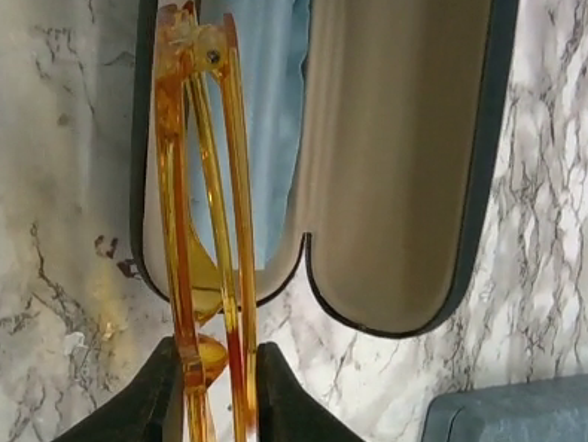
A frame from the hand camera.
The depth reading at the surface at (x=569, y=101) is 12 inches.
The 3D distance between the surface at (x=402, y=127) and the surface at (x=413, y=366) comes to 6 inches.
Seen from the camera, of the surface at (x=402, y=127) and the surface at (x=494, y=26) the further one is the surface at (x=402, y=127).
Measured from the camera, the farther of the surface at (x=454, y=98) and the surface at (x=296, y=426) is the surface at (x=454, y=98).
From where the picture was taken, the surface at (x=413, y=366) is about 11 inches away.
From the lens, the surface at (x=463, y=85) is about 6 inches away.
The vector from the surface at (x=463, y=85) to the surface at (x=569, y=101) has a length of 7 inches.
